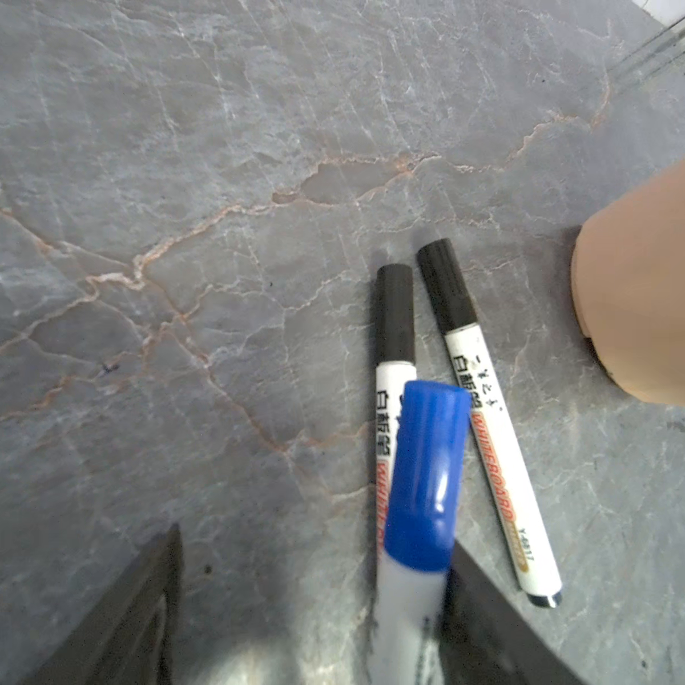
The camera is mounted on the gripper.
With the gripper at the image centre, which of its sides is more likely to bump the fully visible black-capped pen @ <495, 438>, right or left?
right
Hooking the fully visible black-capped pen @ <495, 438> and towing it leftward across the picture would take it which way, away from the centre or toward the centre?
toward the centre
